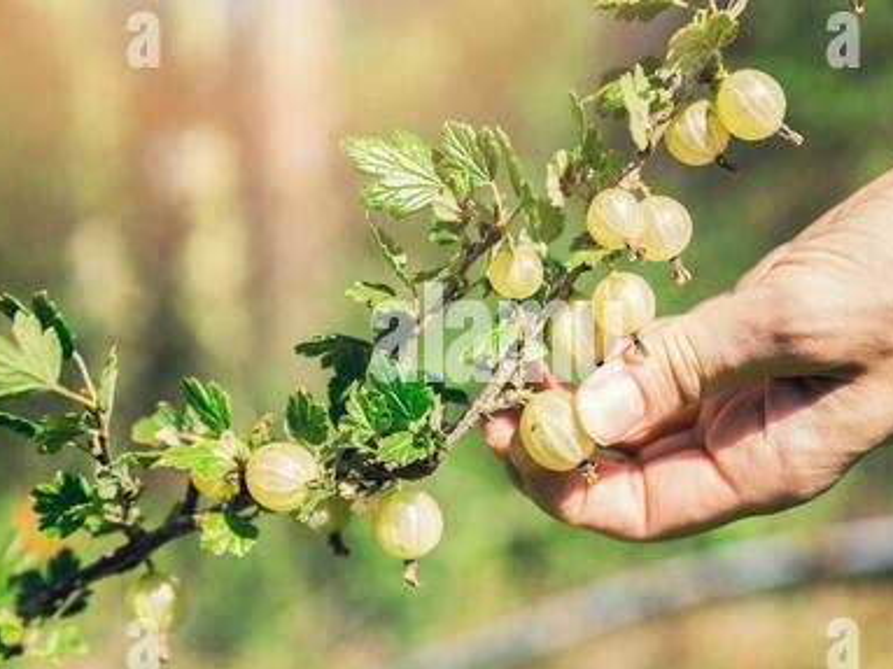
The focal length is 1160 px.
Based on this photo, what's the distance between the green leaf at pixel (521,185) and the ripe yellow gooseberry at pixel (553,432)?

6.4 centimetres

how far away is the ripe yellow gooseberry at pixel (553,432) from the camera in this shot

28.2 centimetres

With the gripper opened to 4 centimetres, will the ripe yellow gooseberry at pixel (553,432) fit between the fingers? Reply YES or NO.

YES

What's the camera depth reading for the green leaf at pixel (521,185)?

25.0 centimetres

